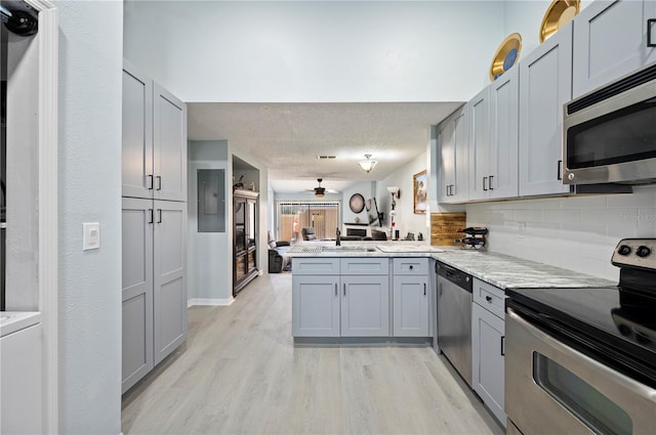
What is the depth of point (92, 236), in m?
1.391
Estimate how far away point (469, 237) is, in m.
3.076
